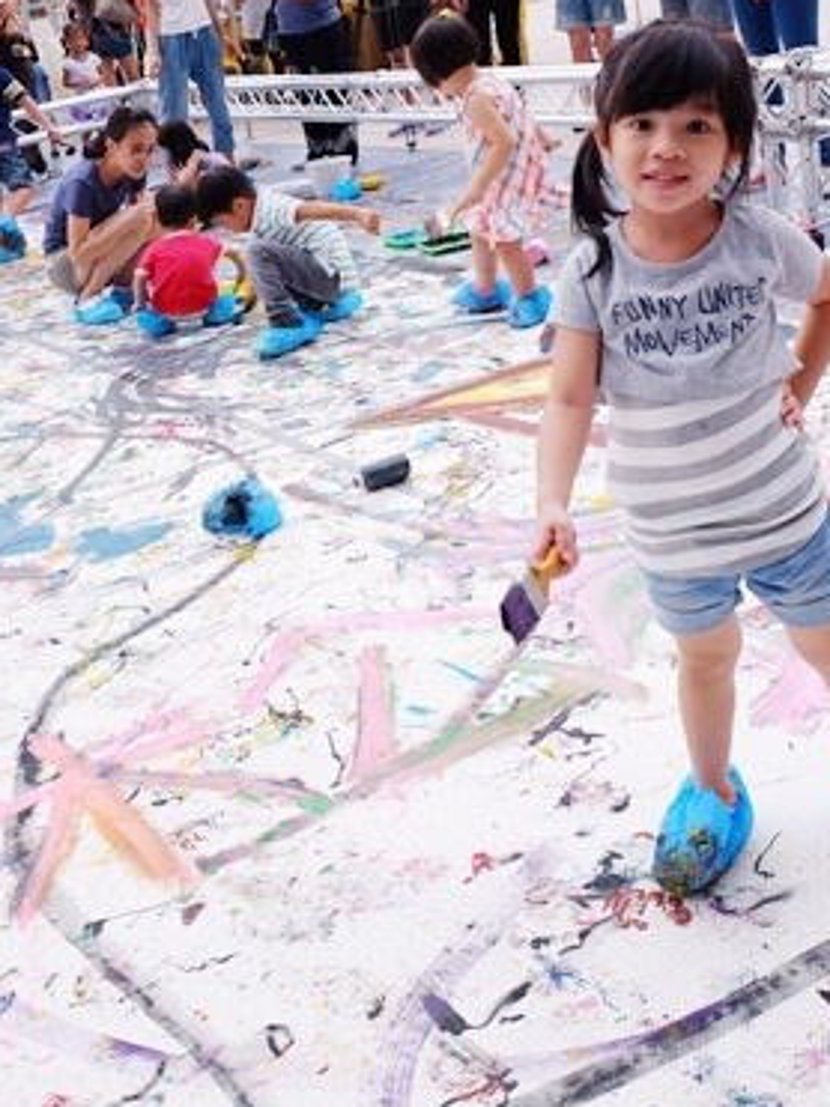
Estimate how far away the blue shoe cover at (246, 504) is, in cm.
396.1
